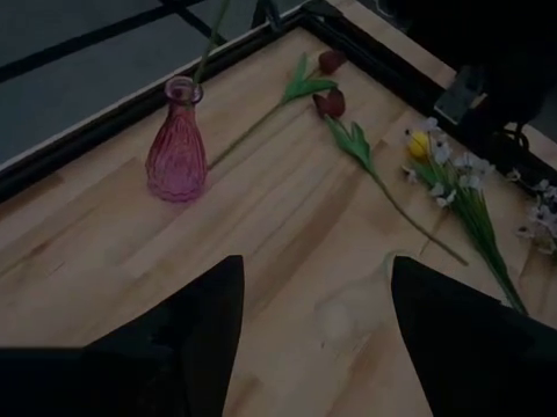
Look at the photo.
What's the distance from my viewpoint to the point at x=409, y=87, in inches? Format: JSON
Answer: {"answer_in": 26.2}
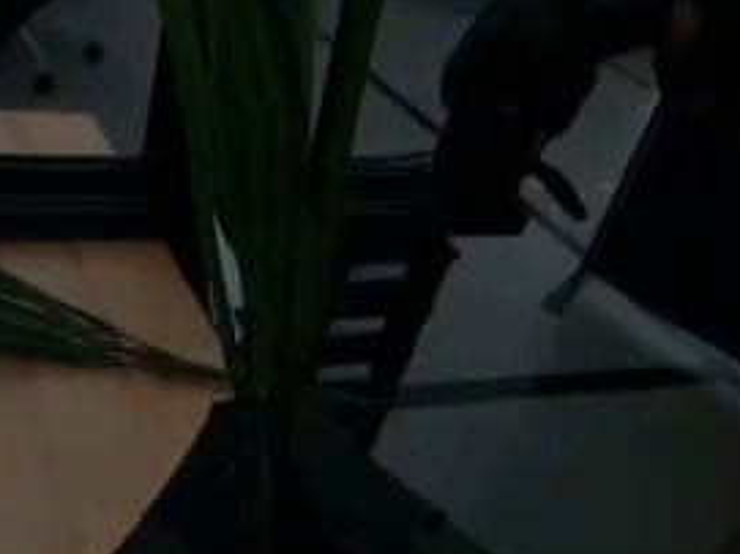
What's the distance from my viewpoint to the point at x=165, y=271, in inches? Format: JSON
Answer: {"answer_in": 20.4}
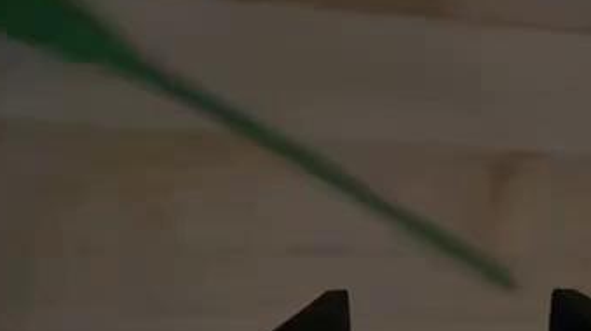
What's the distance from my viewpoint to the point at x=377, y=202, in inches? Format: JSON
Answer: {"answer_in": 8.9}
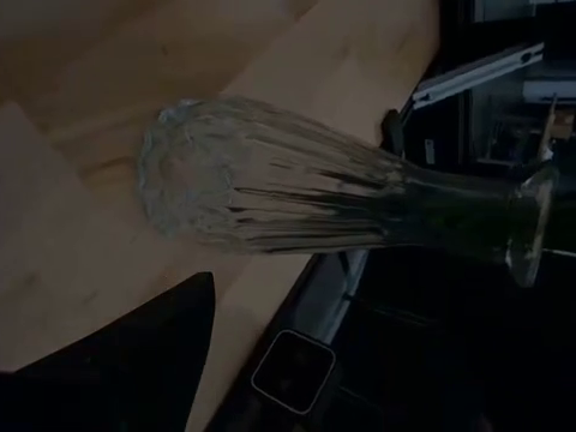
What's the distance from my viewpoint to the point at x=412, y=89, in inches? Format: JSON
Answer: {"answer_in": 16.5}
